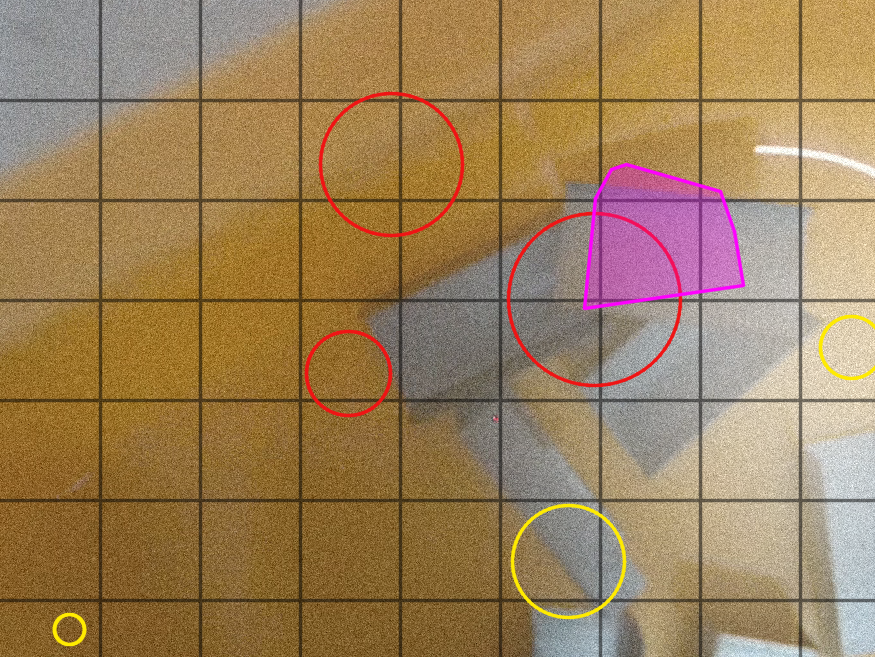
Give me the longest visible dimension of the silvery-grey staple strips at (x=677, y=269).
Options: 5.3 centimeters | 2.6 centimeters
2.6 centimeters
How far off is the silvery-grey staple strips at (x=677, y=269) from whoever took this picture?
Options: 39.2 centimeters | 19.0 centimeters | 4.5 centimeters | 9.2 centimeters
9.2 centimeters
